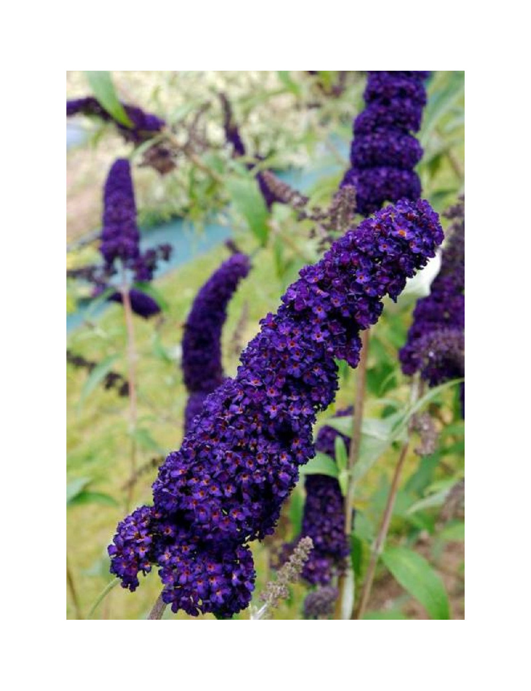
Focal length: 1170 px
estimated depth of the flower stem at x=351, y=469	75 centimeters.
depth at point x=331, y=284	58 centimeters.
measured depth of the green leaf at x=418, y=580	78 centimeters.
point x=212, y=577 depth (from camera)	57 centimeters.
